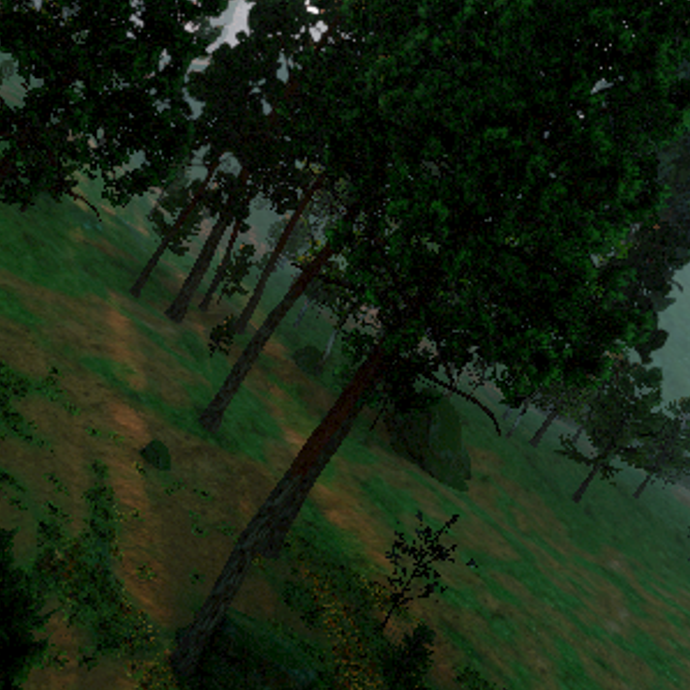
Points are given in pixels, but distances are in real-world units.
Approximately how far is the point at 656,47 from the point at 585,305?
24.2 feet

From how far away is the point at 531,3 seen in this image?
1966 cm

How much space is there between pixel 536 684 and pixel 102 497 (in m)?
23.1

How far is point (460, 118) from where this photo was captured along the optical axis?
69.2 ft

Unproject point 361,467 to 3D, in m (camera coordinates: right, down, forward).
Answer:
(0.92, 7.87, 52.44)

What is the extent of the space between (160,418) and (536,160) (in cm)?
2776

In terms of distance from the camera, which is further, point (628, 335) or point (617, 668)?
point (617, 668)

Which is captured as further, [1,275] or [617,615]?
[617,615]

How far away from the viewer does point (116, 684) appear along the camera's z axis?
24326 millimetres

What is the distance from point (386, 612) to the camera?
3730cm

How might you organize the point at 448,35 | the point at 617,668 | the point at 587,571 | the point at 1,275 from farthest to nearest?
the point at 587,571 > the point at 617,668 > the point at 1,275 > the point at 448,35

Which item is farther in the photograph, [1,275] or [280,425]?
[280,425]

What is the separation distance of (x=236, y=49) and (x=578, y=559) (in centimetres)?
4617

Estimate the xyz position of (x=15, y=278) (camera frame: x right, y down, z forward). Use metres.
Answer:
(-19.73, -4.13, 42.71)

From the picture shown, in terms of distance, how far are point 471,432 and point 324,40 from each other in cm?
3655

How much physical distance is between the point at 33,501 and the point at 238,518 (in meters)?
11.5

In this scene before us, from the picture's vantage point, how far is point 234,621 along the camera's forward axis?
88.5ft

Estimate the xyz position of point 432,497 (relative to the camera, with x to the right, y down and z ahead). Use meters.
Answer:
(5.96, 10.18, 54.85)

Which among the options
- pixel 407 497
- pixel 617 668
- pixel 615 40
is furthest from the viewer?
pixel 407 497

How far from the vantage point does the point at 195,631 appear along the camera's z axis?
1042 inches

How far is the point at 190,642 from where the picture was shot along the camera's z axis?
26489 mm

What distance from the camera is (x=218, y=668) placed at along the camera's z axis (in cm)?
2617

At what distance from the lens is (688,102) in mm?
22024
